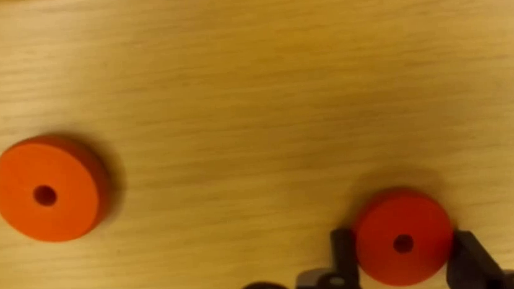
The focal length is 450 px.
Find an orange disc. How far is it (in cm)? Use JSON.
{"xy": [50, 181], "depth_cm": 15.1}
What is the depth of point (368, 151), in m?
0.162
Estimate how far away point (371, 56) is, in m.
0.151
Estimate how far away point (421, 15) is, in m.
0.148
